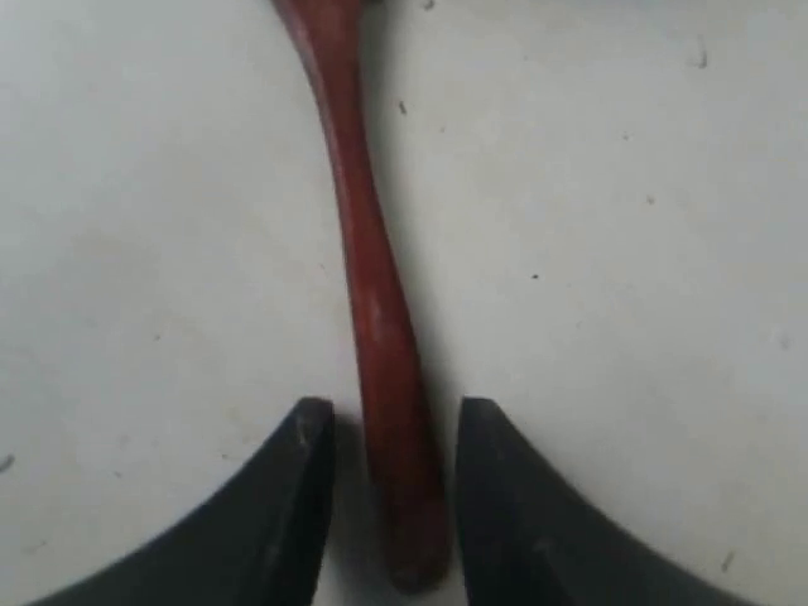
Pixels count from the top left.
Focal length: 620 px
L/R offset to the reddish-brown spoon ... left: 14 mm
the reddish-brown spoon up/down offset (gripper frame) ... up: 75 mm
